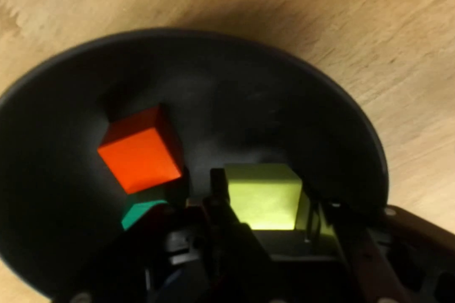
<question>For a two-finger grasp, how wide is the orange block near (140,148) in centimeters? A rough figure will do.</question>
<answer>4 centimeters</answer>
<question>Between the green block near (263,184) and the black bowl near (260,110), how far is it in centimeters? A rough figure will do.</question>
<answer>5 centimeters</answer>
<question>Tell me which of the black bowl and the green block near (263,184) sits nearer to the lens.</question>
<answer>the green block</answer>
